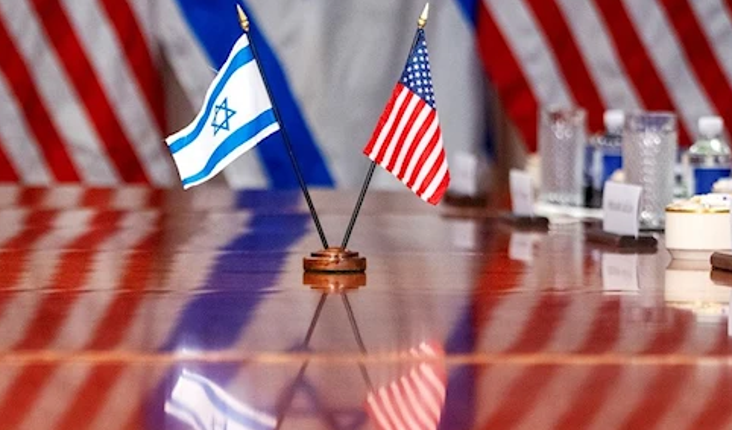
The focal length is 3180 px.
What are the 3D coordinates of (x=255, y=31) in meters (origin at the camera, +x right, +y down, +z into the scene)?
(-0.34, -0.57, 9.88)

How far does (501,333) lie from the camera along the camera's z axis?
11.3ft

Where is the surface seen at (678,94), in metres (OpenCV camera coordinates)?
(1.01, -0.39, 10.26)

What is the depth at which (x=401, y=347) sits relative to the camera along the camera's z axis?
3.24 metres

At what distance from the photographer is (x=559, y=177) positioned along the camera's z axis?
6.83m

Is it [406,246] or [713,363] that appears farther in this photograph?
[406,246]

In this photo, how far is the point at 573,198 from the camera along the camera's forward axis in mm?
6830

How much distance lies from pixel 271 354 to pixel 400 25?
270 inches

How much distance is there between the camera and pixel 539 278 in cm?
447

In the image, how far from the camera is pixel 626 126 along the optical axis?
5.89m

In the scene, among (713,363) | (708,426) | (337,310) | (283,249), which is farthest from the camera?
(283,249)

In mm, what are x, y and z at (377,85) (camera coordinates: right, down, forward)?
(36, -404, 9964)

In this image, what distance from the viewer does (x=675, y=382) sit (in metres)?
2.89

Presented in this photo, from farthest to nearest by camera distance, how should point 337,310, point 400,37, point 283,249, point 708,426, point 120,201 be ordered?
1. point 400,37
2. point 120,201
3. point 283,249
4. point 337,310
5. point 708,426

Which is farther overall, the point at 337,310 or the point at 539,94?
the point at 539,94

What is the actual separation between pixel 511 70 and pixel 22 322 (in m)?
6.80

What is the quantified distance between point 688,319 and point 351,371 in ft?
2.50

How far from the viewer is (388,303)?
3890 millimetres

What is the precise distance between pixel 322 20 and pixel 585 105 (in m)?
0.96

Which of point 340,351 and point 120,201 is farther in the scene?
point 120,201

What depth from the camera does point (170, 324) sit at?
11.6 feet

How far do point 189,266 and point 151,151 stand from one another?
17.6 feet

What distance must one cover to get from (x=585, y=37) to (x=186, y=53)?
1335 millimetres
